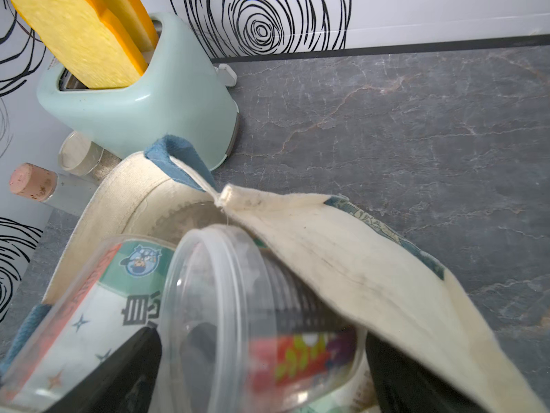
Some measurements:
**Tell me which of the spot at pixel x=456, y=156 and the spot at pixel x=266, y=107 is more distant from the lens.**
spot at pixel x=266, y=107

**Taking depth into account, what's the distance between the spot at pixel x=266, y=107 and the spot at pixel x=230, y=189 in cm? Digits only.**
31.9

**What's the depth to the spot at pixel x=157, y=29 in cm? Digits only.**
24.8

**Estimate the distance that separates the spot at pixel x=343, y=117 and the spot at pixel x=429, y=105. (Unit: cm) Digits only.**
10.5

**How far does the camera sit from the spot at pixel x=429, y=105 in cm? Digits only.**
31.0

**The spot at pixel x=424, y=234 to the spot at pixel x=456, y=156, how far in cm? Digits only.**
9.7

